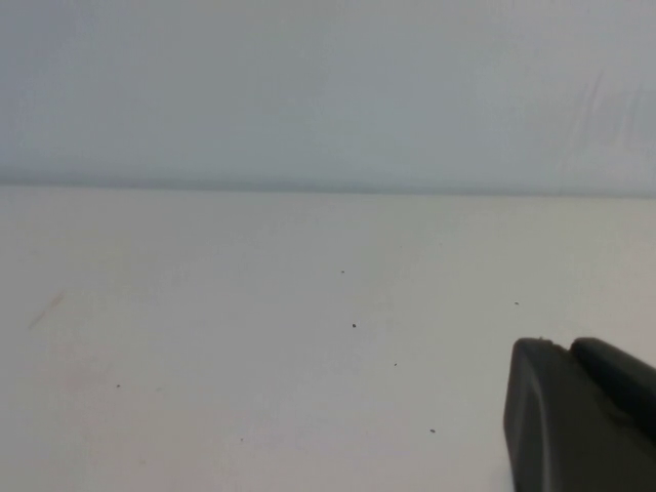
Report the depth value at the surface at (66, 306).
Answer: 55.2cm.
From where the camera sits, does the surface at (282, 135) lie nearer than the surface at (261, 444)?
Answer: No.
Range to the surface at (77, 87)?
Answer: 74.8cm.
